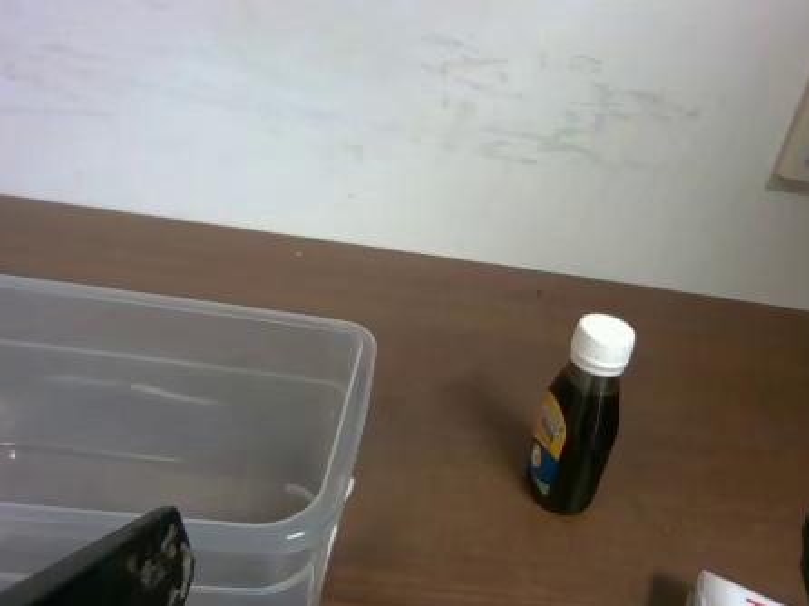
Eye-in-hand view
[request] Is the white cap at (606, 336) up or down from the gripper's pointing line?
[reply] down
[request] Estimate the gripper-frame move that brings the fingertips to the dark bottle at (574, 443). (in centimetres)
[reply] 5.2 cm to the right, 11.6 cm down and 18.7 cm forward
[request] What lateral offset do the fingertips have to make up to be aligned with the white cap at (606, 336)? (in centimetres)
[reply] 6.5 cm to the right
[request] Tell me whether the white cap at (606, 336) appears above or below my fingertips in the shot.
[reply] above
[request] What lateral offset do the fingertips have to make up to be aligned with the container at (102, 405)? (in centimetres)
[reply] 19.0 cm to the left
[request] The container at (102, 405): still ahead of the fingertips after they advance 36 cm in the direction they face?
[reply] nope
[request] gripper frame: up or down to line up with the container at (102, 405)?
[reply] down
